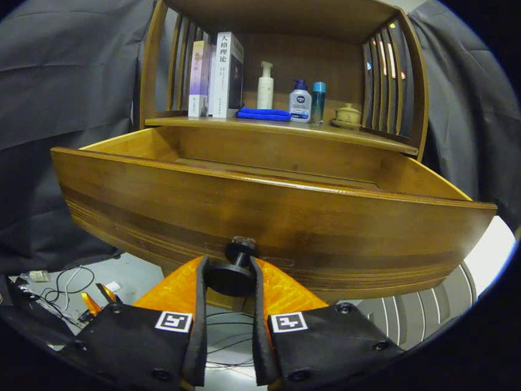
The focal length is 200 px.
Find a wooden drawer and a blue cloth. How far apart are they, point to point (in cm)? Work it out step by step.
Wooden drawer: at (266, 220), depth ≈ 13.2 cm
Blue cloth: at (264, 114), depth ≈ 48.4 cm
Offset across the image ≈ 22.2 cm
Depth offset = 48.4 - 13.2 = 35.2 cm
Distance = sqrt(offset across the image^2 + depth offset^2) = sqrt(22.2^2 + 35.2^2) = 41.6 cm
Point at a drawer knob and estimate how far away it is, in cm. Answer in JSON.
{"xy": [232, 271], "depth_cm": 11.0}
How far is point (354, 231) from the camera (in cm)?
11.7
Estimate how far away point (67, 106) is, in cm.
57.7
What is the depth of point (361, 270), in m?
0.128
